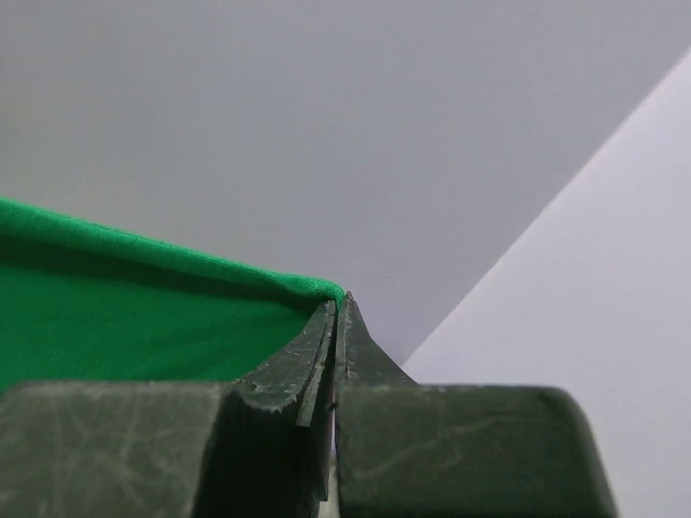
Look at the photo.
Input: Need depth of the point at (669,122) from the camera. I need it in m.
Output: approx. 0.489 meters
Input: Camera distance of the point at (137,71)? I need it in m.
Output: approx. 0.625 meters
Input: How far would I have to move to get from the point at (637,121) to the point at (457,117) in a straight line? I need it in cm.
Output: approx. 22.7 centimeters
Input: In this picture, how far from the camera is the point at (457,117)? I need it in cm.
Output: approx. 59.1 centimeters
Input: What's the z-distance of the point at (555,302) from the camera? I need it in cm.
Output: approx. 52.6 centimeters
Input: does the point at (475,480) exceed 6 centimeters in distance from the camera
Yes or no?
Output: no
